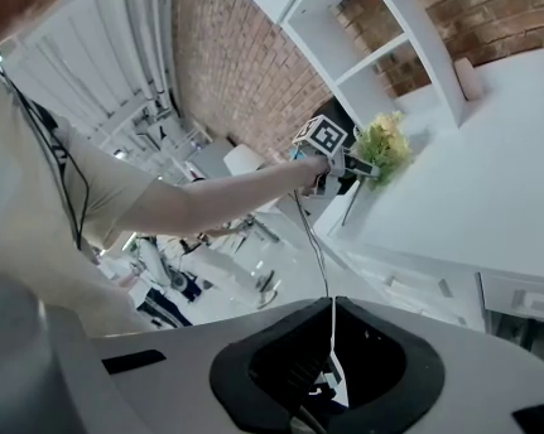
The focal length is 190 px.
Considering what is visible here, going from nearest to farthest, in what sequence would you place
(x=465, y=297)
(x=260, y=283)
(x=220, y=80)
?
(x=465, y=297) → (x=220, y=80) → (x=260, y=283)

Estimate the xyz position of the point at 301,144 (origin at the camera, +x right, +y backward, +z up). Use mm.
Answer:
(52, -358, 143)

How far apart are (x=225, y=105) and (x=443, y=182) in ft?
6.461

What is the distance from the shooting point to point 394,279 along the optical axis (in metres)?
0.351

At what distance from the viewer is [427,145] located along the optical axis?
0.328 meters

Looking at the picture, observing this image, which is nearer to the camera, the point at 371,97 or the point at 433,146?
the point at 433,146

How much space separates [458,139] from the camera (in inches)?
9.96

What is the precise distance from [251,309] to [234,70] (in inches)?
81.86

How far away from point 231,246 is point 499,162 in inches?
137.69

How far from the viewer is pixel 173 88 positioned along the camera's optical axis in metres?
2.312

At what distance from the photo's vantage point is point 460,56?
27.1cm

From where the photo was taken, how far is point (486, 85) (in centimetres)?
23.2

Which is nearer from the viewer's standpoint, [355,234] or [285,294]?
[355,234]

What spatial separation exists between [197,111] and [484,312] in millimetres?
3099

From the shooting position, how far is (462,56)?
0.264 m

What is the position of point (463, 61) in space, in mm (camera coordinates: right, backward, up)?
(459, -231, 419)

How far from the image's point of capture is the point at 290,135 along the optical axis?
1.378 meters

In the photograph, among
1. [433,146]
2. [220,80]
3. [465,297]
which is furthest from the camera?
[220,80]

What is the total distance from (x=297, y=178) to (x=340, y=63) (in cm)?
43.2

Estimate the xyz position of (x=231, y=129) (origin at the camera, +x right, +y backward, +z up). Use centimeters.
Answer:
(-49.2, -209.7, 97.1)

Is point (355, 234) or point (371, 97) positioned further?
point (371, 97)

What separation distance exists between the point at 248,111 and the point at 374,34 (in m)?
1.250

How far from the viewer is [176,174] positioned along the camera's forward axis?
3.799 metres
